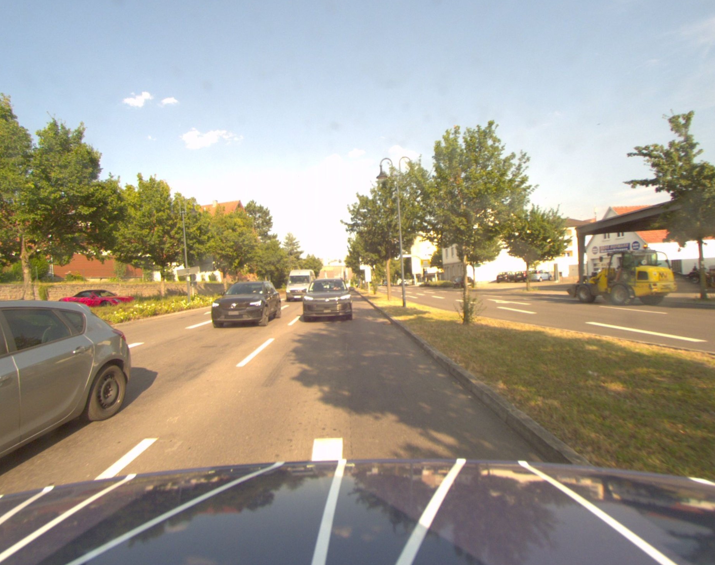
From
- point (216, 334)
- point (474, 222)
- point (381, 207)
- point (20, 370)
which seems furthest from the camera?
point (381, 207)

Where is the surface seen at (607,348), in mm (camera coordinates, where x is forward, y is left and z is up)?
(7024, -4813, -1288)

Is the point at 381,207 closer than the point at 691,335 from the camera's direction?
No

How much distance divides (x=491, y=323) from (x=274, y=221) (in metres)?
56.7

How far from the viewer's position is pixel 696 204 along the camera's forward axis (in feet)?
50.2

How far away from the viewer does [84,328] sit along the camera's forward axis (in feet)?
12.7

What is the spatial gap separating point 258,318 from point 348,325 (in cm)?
318

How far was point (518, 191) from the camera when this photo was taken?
8.74 m

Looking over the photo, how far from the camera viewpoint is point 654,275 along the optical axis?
45.3 ft

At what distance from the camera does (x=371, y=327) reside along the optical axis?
1194cm

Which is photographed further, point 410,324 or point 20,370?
point 410,324

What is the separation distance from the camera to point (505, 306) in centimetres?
1779

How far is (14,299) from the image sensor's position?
2225cm

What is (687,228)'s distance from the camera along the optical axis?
1564 cm

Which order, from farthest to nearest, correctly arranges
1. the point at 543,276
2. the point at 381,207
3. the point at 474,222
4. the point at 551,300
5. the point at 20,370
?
the point at 543,276
the point at 551,300
the point at 381,207
the point at 474,222
the point at 20,370

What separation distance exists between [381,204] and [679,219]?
1393 centimetres

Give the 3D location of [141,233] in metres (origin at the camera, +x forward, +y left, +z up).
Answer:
(20.85, 13.21, 2.98)

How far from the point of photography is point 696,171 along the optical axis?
1502cm

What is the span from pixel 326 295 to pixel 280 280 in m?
59.3

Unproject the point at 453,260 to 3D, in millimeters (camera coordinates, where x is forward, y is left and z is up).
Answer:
(57372, -15275, 3485)

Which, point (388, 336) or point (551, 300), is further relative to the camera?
point (551, 300)

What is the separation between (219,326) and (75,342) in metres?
8.51

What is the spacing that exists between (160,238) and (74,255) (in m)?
9.14
